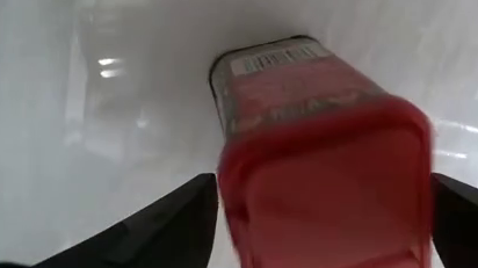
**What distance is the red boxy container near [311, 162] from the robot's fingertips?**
Approximately 32 mm.

